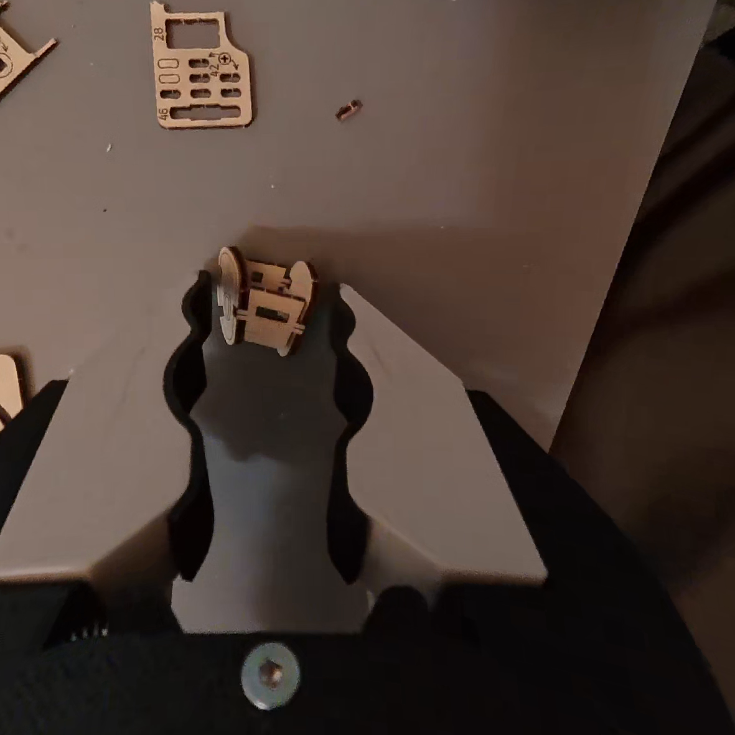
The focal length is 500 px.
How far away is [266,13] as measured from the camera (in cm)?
14.4

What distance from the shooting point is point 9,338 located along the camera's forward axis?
0.431 ft

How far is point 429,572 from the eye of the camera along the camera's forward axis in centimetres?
6.9

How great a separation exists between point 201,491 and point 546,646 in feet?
0.15

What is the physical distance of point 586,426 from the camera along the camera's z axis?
18.7 centimetres

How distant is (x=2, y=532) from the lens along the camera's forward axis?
2.42 inches

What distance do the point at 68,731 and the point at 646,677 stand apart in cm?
5.9

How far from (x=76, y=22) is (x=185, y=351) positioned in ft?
0.38

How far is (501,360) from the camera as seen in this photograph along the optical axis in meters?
0.17

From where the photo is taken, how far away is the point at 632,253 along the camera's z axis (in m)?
0.20

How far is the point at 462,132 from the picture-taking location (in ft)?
0.54

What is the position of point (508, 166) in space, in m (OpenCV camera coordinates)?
(0.043, -0.066, 0.168)

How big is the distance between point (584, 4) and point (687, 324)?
11.0 cm

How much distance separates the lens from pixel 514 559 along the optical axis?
2.81 inches

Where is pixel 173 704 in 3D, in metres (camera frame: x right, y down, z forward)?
(-0.019, 0.032, 0.048)

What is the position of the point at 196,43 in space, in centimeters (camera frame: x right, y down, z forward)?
(-5.2, -9.9, 13.9)
